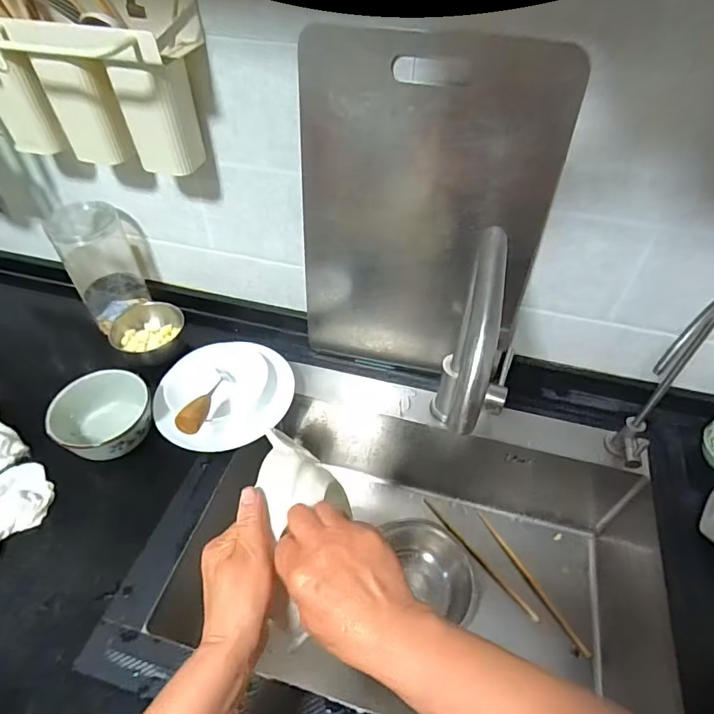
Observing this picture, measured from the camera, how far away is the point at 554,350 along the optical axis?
69.5 cm

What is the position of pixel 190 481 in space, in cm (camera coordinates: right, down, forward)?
(-21.9, 16.4, 62.8)

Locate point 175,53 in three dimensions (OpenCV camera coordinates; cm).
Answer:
(-19.5, -32.5, 51.3)

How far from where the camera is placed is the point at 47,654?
49.4 centimetres

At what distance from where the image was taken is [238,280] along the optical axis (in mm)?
771

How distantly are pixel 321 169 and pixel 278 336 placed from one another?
32.1 centimetres

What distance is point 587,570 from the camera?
0.72m

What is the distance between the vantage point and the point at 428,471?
801mm

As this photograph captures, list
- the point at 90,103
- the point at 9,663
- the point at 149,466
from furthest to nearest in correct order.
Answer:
the point at 149,466
the point at 90,103
the point at 9,663

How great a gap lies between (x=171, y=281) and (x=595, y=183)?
658 mm

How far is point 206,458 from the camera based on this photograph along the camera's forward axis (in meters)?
0.65

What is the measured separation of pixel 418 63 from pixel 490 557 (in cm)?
67.2

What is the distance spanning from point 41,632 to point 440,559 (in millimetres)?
502

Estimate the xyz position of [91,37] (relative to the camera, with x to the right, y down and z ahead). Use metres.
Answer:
(-0.259, -0.312, 0.467)

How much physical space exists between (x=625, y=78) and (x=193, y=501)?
667 mm

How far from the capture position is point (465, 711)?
288 mm

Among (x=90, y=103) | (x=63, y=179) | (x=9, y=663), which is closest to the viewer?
(x=9, y=663)

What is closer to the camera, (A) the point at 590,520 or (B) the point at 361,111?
(B) the point at 361,111

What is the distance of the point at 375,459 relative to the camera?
792mm

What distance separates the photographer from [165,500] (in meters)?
0.61

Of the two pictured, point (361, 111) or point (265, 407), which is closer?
point (361, 111)

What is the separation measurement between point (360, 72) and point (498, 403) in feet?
1.41

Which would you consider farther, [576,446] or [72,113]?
[576,446]
